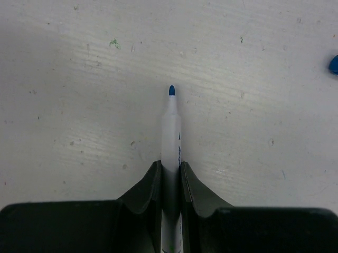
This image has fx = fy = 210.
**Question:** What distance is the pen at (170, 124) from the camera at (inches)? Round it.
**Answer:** Roughly 5 in from the viewpoint.

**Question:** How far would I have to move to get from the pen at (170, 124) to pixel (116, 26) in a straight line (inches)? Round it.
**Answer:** Roughly 3 in in a straight line.

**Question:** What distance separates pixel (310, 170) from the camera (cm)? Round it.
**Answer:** 15 cm, roughly.

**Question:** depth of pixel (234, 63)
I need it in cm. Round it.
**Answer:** I'd say 14 cm.

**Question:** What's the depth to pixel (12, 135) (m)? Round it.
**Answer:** About 0.15 m from the camera.

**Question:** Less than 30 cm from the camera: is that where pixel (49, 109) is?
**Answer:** yes

